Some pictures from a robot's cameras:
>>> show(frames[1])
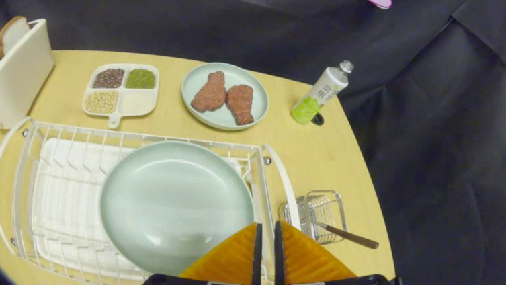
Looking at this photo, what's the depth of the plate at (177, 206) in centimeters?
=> 26.7 cm
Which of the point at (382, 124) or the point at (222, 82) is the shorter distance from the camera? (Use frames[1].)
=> the point at (222, 82)
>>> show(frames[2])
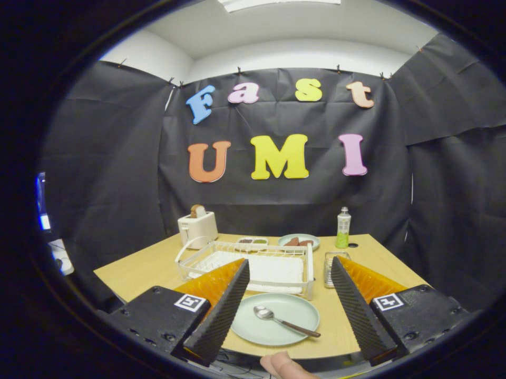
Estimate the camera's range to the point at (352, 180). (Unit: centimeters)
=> 87.2 cm
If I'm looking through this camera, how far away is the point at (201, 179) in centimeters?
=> 109.1 cm
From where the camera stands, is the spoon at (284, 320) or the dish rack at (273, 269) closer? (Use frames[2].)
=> the spoon
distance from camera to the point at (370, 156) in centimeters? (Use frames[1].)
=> 95.3 cm
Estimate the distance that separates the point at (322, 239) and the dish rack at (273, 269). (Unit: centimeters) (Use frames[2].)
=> 39.8 cm
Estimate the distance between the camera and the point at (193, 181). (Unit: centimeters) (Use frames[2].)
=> 110.8 cm
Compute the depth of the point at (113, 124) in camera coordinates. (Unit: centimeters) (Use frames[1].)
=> 33.8 cm
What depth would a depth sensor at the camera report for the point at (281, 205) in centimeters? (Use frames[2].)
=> 97.3 cm
